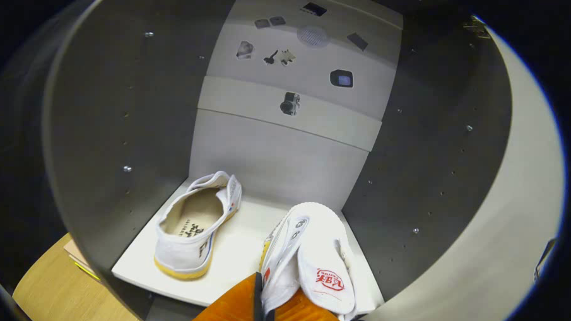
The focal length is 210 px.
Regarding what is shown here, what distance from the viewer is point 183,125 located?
307 millimetres

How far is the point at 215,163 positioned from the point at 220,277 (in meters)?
0.26

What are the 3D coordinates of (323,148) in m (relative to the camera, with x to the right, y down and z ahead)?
(0.073, -0.028, 0.394)

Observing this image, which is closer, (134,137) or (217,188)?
(134,137)

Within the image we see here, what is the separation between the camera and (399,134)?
0.31 meters

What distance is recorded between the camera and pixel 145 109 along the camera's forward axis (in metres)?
0.18

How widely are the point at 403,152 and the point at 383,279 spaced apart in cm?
21.4

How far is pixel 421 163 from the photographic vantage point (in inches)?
9.35

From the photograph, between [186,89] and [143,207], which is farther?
[186,89]

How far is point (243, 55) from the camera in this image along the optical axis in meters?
0.33

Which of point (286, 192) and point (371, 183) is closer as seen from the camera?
point (371, 183)

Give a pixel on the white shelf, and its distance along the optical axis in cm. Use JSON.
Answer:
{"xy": [237, 257], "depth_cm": 22.7}

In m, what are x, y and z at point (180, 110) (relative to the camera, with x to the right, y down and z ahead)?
(-0.156, -0.094, 0.279)

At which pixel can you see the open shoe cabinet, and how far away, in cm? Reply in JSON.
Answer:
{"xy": [105, 144], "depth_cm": 12.9}

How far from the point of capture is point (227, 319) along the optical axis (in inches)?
2.61

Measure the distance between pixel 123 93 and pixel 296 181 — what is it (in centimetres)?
34.5

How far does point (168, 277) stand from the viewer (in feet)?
0.52

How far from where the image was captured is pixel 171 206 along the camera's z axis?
202 mm

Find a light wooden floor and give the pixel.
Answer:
[74,308]

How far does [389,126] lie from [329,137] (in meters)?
0.12
